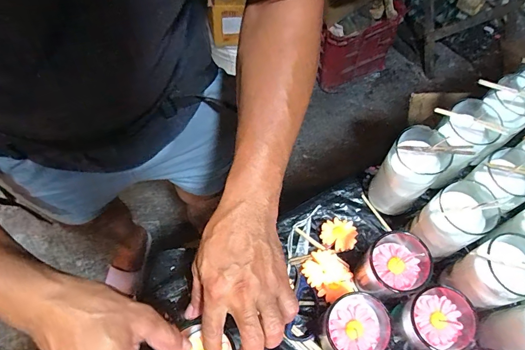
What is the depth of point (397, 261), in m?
0.401
